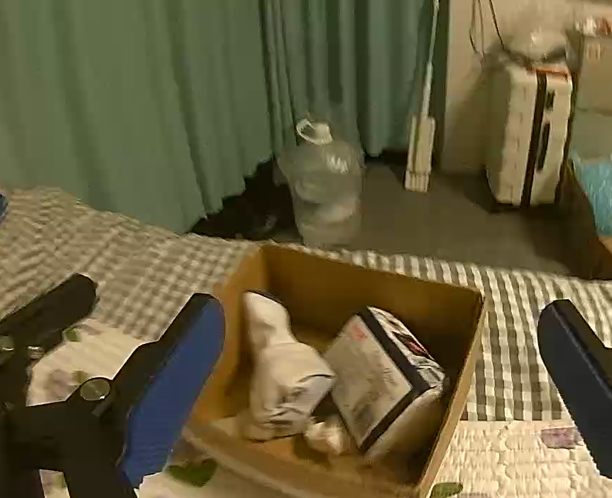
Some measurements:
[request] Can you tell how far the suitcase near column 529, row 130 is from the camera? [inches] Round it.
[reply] 57 inches
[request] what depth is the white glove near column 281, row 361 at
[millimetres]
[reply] 360 millimetres
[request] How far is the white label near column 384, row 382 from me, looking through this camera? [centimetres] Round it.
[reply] 32 centimetres
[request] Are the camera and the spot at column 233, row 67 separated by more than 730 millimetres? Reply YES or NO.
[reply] YES
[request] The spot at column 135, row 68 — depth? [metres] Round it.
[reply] 1.21 metres
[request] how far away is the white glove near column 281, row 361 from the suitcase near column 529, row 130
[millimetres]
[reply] 1496 millimetres
